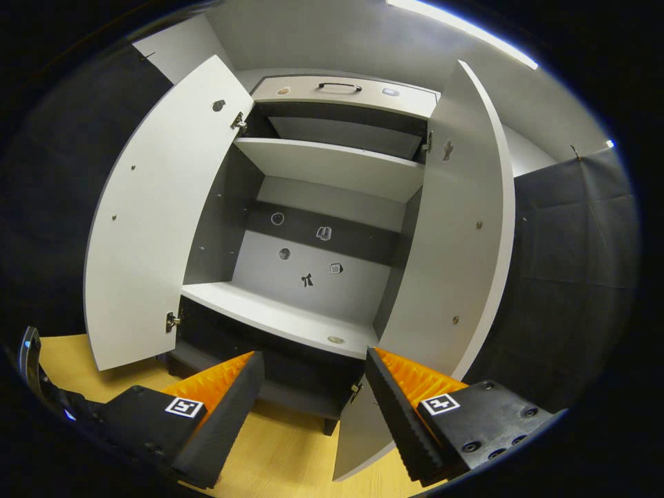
Estimate depth: point (167,277).
37.0 centimetres
Estimate depth: point (276,165).
59.5 centimetres
Estimate depth: point (469,159).
20.7 centimetres
Estimate depth: point (266,117).
55.9 centimetres
